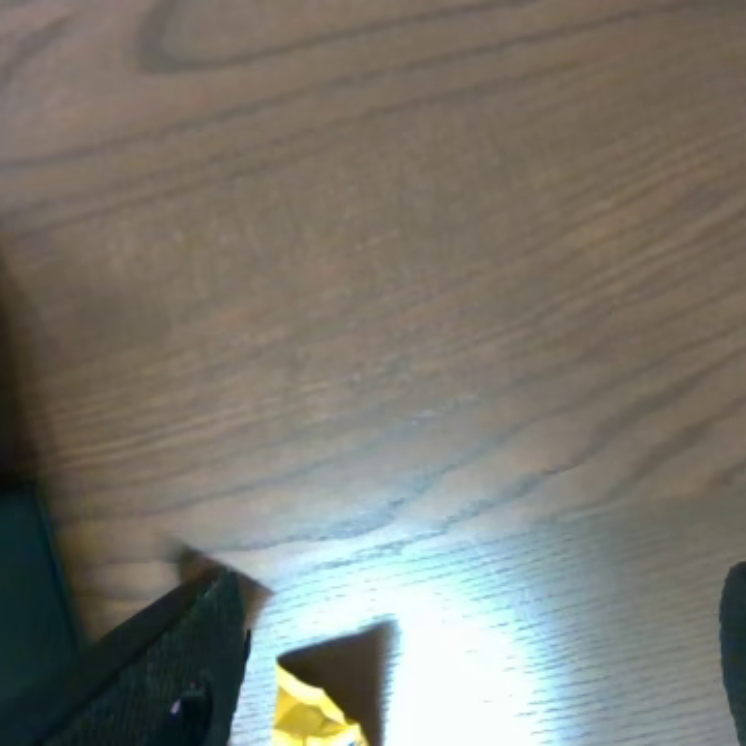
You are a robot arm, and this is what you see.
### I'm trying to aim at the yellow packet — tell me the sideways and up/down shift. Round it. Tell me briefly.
Just 0.07 m to the left and 0.21 m down.

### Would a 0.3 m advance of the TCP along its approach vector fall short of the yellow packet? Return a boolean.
false

